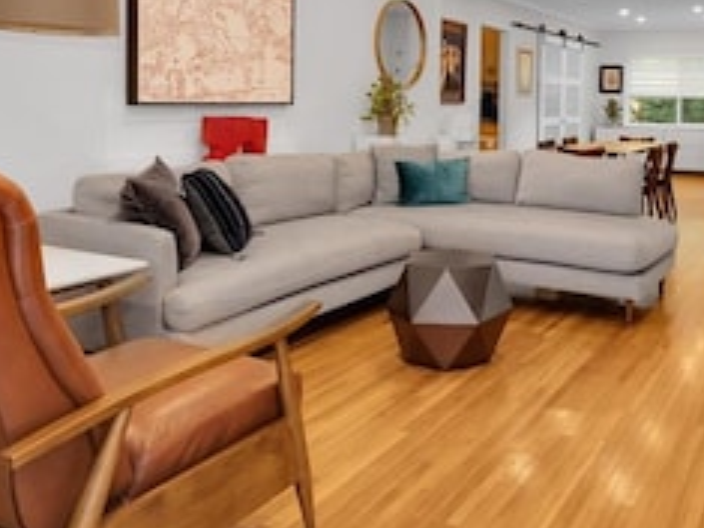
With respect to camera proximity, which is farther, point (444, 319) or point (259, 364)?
point (444, 319)

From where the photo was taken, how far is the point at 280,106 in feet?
17.4

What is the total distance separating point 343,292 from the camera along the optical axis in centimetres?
429

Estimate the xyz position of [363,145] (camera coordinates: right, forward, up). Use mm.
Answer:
(142, 6044, 973)

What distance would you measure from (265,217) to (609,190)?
7.14ft

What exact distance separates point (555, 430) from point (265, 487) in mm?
1278

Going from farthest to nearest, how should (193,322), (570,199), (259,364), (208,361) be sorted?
(570,199) > (193,322) > (259,364) > (208,361)

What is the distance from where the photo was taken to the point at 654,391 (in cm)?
331

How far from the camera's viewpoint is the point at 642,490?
2530 mm

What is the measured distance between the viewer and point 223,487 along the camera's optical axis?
6.88 feet

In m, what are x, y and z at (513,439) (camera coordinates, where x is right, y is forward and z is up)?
(0.64, 2.95, -0.64)

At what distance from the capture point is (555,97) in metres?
11.2

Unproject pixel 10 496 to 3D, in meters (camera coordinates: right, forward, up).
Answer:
(-0.62, 1.76, -0.42)

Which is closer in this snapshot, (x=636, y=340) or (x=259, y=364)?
(x=259, y=364)

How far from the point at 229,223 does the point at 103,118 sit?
0.97 metres

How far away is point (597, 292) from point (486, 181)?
1.37 m

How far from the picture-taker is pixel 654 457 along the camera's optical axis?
274cm

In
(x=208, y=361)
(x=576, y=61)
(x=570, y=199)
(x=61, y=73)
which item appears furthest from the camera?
(x=576, y=61)

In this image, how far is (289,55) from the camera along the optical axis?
5259 mm

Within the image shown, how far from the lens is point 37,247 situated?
1648 millimetres

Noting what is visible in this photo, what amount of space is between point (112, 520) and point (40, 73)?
278 centimetres

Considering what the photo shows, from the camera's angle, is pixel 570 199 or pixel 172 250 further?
pixel 570 199

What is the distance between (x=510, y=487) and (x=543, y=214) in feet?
8.43
